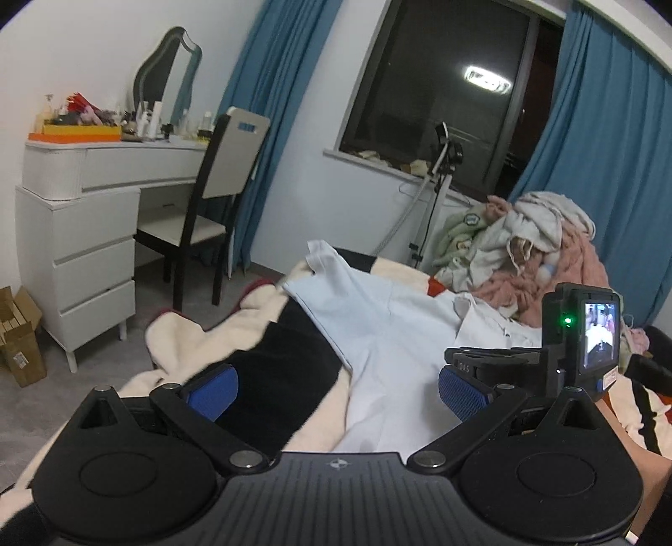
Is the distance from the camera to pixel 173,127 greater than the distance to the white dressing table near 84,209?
Yes
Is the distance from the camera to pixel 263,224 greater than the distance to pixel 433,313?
Yes
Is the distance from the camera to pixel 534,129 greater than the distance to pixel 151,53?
Yes
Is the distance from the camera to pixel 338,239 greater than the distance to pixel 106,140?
Yes
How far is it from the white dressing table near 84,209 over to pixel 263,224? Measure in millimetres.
Looks like 1202 mm.
